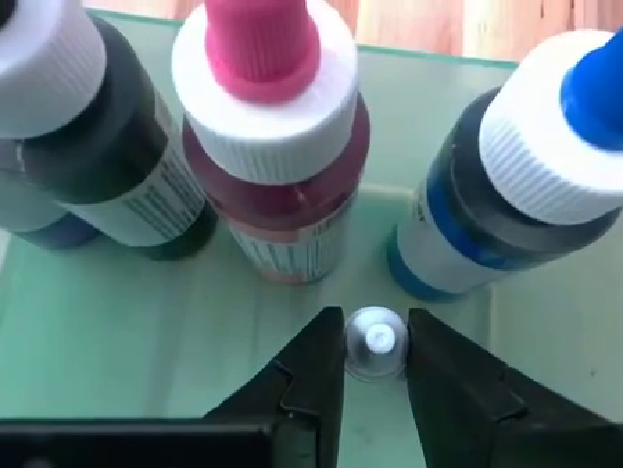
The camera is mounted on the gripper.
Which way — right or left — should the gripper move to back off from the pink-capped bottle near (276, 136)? Right.
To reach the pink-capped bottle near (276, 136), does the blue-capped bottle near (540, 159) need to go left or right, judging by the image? Left.
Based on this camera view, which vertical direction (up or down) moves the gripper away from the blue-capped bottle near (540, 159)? Down.
